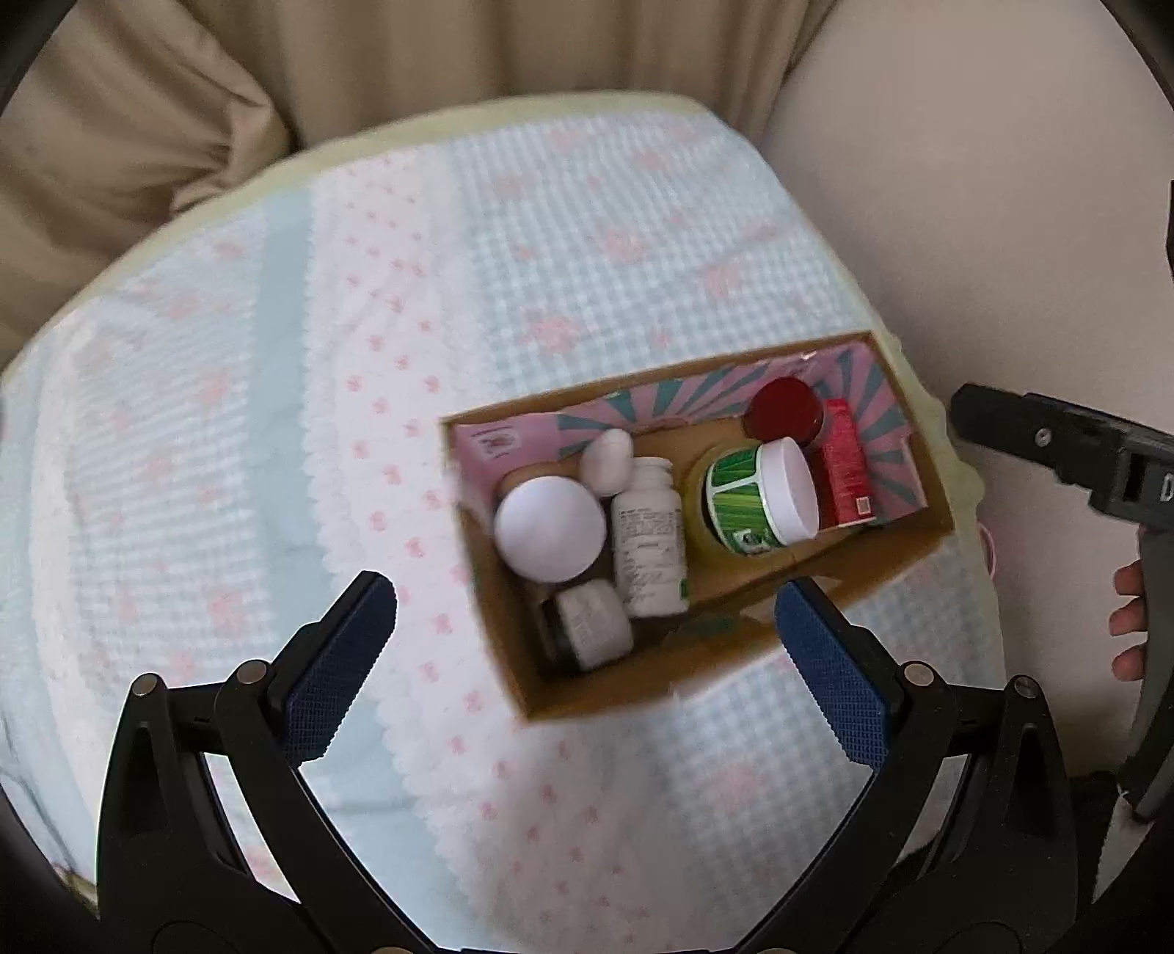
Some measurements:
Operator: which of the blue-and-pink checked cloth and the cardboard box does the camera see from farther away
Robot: The blue-and-pink checked cloth.
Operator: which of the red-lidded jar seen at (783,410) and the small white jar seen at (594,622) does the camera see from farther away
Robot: The red-lidded jar.
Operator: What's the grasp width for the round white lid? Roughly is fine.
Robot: Roughly 71 mm.
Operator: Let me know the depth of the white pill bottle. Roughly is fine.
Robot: Roughly 282 mm.
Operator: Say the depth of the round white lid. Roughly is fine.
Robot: Roughly 282 mm.
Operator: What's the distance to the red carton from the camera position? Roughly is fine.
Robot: Roughly 309 mm.
